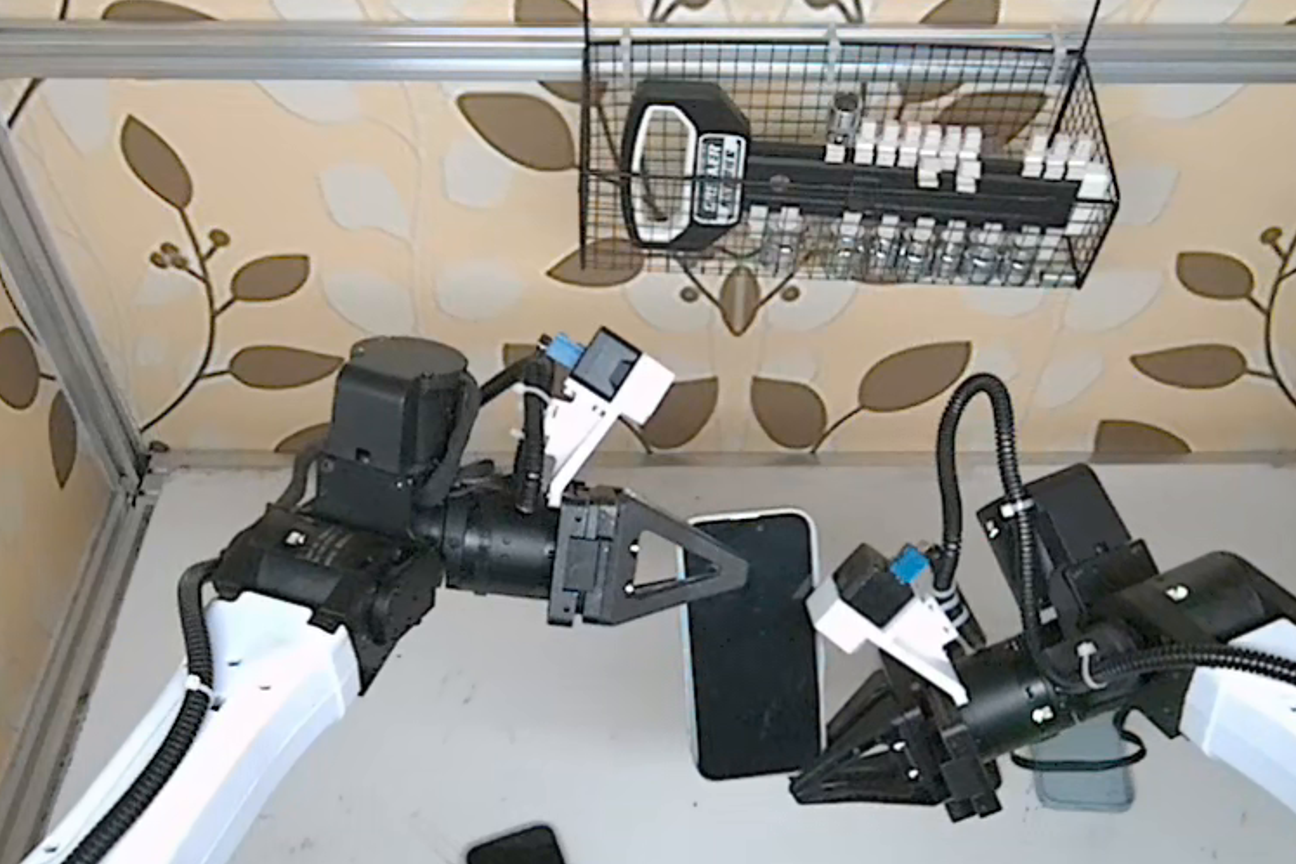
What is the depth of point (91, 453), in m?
1.23
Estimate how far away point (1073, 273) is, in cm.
90.8
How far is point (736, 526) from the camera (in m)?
0.67
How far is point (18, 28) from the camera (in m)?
0.93
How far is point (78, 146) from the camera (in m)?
1.01
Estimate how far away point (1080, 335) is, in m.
1.16
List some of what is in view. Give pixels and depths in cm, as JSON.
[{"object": "black tool in basket", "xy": [694, 169], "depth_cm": 84.7}]
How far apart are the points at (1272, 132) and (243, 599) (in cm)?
87.2
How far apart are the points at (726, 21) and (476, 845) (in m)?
0.63
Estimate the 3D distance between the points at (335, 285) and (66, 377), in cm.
27.2
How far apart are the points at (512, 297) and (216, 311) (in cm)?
26.6
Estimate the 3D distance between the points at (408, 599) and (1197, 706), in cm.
35.9
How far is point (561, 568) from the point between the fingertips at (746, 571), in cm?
10.5
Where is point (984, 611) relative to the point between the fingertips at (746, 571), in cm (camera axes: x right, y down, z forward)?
13.3, 2.1, 3.6
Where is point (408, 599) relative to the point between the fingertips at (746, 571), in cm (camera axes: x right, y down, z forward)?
-16.2, 1.4, -7.7
